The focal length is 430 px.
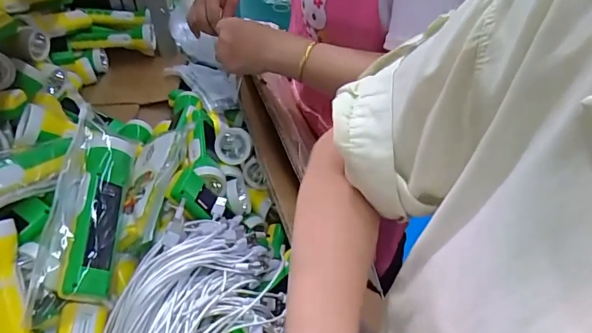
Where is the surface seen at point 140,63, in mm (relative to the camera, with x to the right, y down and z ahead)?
(-338, -224, 937)

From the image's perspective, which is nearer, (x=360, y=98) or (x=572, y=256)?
(x=572, y=256)

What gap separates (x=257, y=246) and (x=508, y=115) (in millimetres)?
343

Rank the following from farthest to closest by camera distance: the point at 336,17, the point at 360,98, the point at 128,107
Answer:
the point at 128,107 → the point at 336,17 → the point at 360,98

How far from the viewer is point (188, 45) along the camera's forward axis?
929mm

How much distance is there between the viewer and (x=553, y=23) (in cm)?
19.6

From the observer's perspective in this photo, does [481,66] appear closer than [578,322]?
No

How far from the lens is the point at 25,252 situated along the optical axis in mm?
400

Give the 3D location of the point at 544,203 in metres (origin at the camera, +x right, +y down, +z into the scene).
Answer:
(0.114, 0.017, 0.198)

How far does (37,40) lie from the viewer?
0.679 m

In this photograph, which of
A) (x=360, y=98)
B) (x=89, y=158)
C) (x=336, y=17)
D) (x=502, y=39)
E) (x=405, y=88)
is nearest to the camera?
(x=502, y=39)

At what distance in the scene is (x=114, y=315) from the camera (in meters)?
0.407

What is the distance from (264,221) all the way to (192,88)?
32.6 cm

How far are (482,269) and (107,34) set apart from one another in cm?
89.0

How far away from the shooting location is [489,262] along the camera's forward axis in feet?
0.717

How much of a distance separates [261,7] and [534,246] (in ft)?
3.506

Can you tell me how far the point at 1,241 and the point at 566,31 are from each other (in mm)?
434

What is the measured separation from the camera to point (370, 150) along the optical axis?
29.5 centimetres

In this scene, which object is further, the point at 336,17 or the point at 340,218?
the point at 336,17

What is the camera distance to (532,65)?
8.03 inches

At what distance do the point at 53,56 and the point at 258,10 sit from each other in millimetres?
514

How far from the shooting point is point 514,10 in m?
0.215

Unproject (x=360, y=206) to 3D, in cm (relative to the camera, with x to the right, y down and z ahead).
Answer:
(4.9, 3.0, 32.8)
